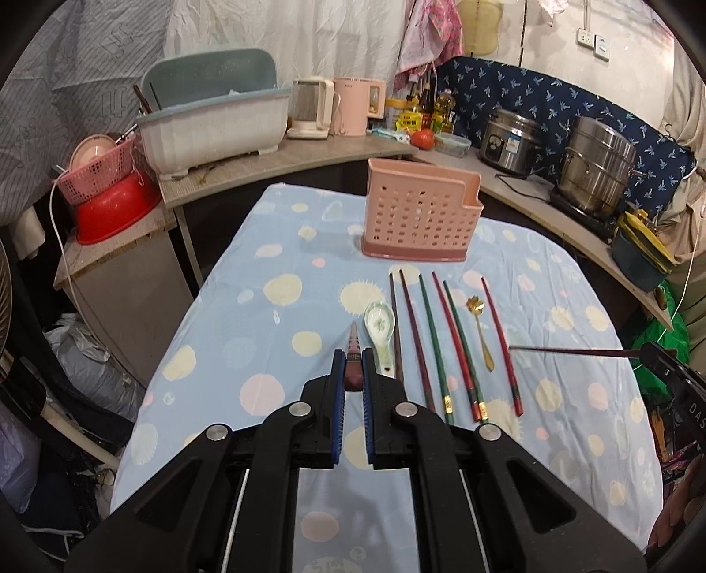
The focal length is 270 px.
1. Ranking pixel (234, 419) and pixel (396, 425) by distance from the camera, which comes out farther?
pixel (234, 419)
2. Quick one: depth of pixel (219, 346)?
27.6 cm
3. What is the distance between pixel (284, 319) and pixel (389, 339), measured point to point?
12.7 cm
4. Give an estimate of the distance between pixel (381, 87) and pixel (404, 170).
65.4 cm
5. How far is pixel (389, 339) from where the picture was taken?
30.6 cm
6. Find out if pixel (284, 319) is farther than 70 cm from the camera
no
7. In this photo, does pixel (381, 87) lie less than 200 cm from the point the shot was taken from?
yes
8. Tell me the distance between the camera and pixel (404, 170).
39.6 cm
